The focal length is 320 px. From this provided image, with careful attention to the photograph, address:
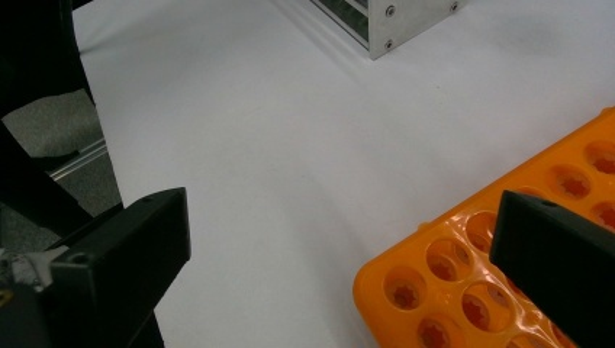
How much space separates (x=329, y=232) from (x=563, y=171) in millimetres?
127

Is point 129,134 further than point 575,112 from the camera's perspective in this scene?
Yes

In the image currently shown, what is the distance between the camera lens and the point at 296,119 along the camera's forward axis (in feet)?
0.843

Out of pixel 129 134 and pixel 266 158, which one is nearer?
pixel 266 158

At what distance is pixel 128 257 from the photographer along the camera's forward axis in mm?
64

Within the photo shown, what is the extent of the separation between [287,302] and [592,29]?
0.301 meters

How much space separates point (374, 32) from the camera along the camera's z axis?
0.817 feet

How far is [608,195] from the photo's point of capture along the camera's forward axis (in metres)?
0.137

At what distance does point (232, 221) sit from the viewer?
0.224 metres

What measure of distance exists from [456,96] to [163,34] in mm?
318

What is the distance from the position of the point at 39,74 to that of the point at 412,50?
4.555 ft

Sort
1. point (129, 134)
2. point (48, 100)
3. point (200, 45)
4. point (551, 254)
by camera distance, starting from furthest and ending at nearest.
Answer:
point (48, 100)
point (200, 45)
point (129, 134)
point (551, 254)

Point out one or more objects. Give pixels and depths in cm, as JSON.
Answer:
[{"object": "orange rack", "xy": [464, 289], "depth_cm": 13.0}]

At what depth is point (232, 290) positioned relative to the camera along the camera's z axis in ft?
0.654

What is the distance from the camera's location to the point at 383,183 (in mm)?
214

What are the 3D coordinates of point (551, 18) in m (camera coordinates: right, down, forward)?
(0.198, -0.126, 0.254)

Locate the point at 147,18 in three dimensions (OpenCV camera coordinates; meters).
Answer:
(-0.195, -0.190, 0.381)

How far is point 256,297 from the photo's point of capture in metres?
0.194
